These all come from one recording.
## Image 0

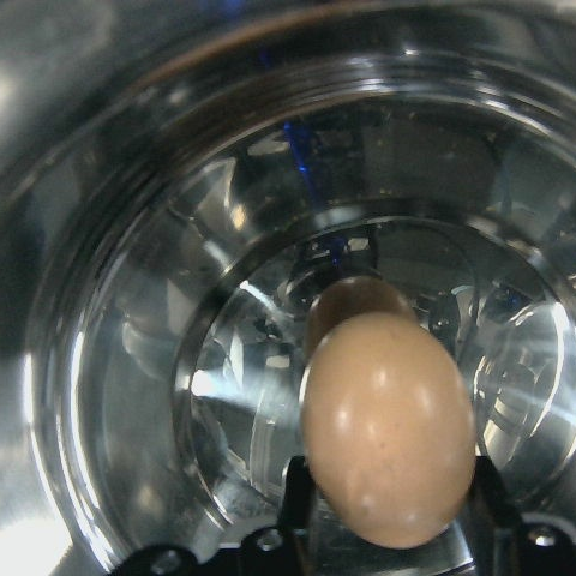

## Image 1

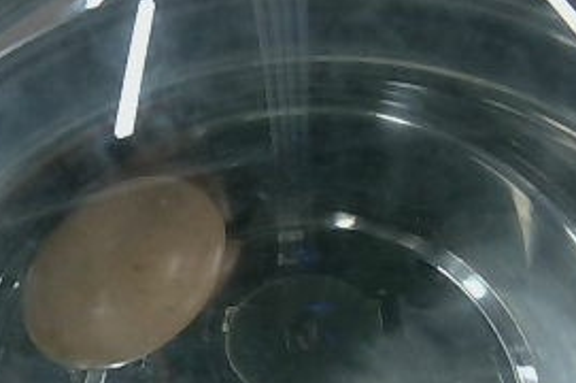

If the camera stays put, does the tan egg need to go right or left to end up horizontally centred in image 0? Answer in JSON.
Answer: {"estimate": "left"}
